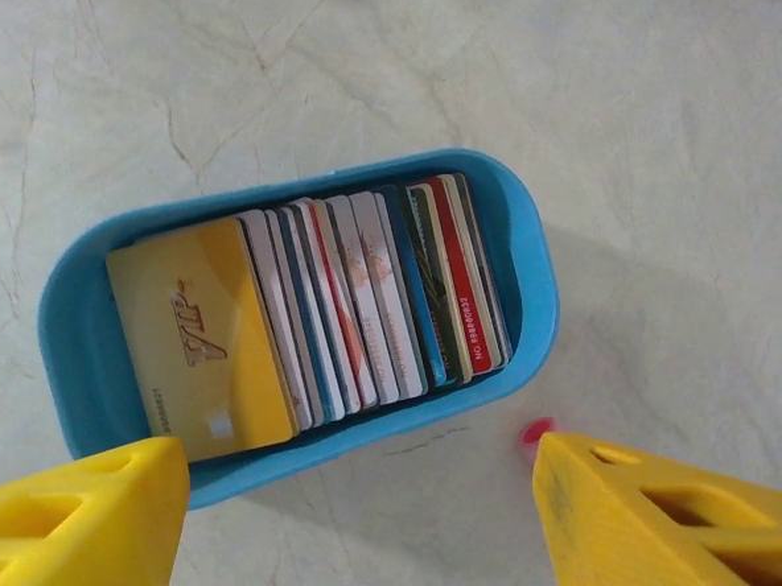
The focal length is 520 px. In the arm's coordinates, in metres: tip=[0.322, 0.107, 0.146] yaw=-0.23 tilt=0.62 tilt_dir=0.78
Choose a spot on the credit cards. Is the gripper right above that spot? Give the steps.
Credit cards: pixel (348, 301)
Going straight down, the gripper lands at: (258, 382)
Error right in the picture ≈ 0.034 m
Error up in the picture ≈ 0.030 m
Picture right, in the arm's axes = (cos(yaw), sin(yaw)) = (cos(-0.23), sin(-0.23)) = (0.974, -0.228)
Picture up, in the arm's axes = (-sin(yaw), cos(yaw)) = (0.228, 0.974)
Move = error right × picture right + error up × picture up = 0.034 × (0.974, -0.228) + 0.030 × (0.228, 0.974) = (0.040, 0.021) m
Goal = tip + move = (0.322, 0.107) + (0.040, 0.021) = (0.362, 0.128) m
Length of the move = √(0.040² + 0.021²) = 0.045 m
Lined up (within 0.02 m)? 0.045 ≥ 0.02, so no
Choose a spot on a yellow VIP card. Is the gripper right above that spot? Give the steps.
Yellow VIP card: pixel (202, 335)
Going straight down, the gripper lands at: (258, 382)
Error right in the picture ≈ -0.021 m
Error up in the picture ≈ 0.018 m
Picture right, in the arm's axes = (cos(yaw), sin(yaw)) = (cos(-0.23), sin(-0.23)) = (0.974, -0.228)
Picture up, in the arm's axes = (-sin(yaw), cos(yaw)) = (0.228, 0.974)
Move = error right × picture right + error up × picture up = -0.021 × (0.974, -0.228) + 0.018 × (0.228, 0.974) = (-0.016, 0.022) m
Goal = tip + move = (0.322, 0.107) + (-0.016, 0.022) = (0.306, 0.129) m
Length of the move = √((-0.016)² + 0.022²) = 0.027 m
Lined up (within 0.02 m)? 0.027 ≥ 0.02, so no
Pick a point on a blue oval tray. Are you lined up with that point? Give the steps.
Blue oval tray: pixel (531, 284)
Going straight down, the gripper lands at: (258, 382)
Error right in the picture ≈ 0.116 m
Error up in the picture ≈ 0.036 m
Picture right, in the arm's axes = (cos(yaw), sin(yaw)) = (cos(-0.23), sin(-0.23)) = (0.974, -0.228)
Picture up, in the arm's axes = (-sin(yaw), cos(yaw)) = (0.228, 0.974)
Move = error right × picture right + error up × picture up = 0.116 × (0.974, -0.228) + 0.036 × (0.228, 0.974) = (0.121, 0.009) m
Goal = tip + move = (0.322, 0.107) + (0.121, 0.009) = (0.443, 0.116) m
Length of the move = √(0.121² + 0.009²) = 0.121 m
Lined up (within 0.02 m)? 0.121 ≥ 0.02, so no
